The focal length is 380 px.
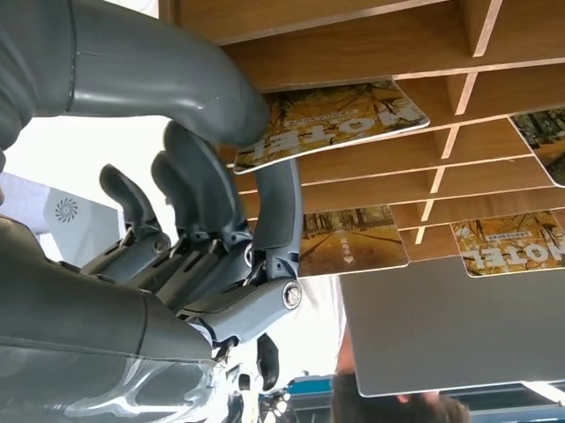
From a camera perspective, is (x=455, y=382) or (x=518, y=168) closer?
(x=518, y=168)

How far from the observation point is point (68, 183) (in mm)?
422

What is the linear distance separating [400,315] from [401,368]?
44 millimetres

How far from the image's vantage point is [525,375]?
304 millimetres

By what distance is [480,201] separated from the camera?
0.700 ft

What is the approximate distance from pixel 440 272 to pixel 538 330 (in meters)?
0.086

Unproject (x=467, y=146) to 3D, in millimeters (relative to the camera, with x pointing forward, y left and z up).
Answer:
(171, -81, 29)

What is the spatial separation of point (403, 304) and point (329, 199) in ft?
0.626

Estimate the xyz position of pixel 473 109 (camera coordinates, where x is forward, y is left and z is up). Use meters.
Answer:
(0.145, -0.071, 0.038)

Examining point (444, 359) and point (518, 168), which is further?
point (444, 359)

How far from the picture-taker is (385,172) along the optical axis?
0.169 metres

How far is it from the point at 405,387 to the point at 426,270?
10.2 centimetres

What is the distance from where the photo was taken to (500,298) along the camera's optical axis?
0.331 meters

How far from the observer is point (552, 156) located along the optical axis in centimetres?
14.2

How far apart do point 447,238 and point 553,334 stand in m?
0.166

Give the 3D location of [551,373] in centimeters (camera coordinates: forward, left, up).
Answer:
(30.3, -21.0, -12.7)

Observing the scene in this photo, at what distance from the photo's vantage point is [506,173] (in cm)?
19.3

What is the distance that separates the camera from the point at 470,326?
32.4cm

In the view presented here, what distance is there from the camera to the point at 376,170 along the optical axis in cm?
16.9

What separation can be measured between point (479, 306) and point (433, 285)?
1.56 inches
